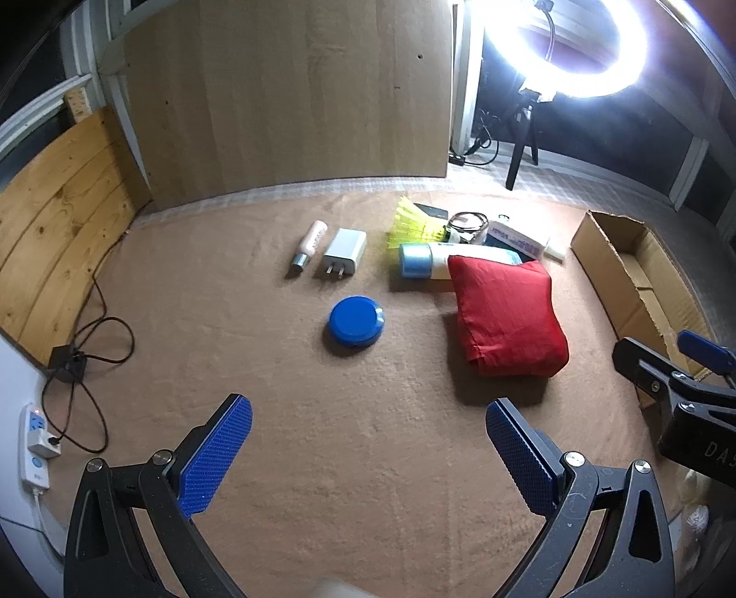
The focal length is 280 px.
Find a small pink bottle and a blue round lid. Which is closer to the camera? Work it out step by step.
Small pink bottle: at (309, 246), depth ~ 30.3 cm
Blue round lid: at (355, 322), depth ~ 25.1 cm
Depths: 25.1 < 30.3
Answer: blue round lid
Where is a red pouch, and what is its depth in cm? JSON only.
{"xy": [506, 318], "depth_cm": 21.8}
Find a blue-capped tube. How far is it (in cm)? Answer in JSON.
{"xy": [437, 262], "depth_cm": 27.4}
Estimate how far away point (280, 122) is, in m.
0.347
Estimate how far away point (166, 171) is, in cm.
37.2
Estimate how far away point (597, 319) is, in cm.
25.8
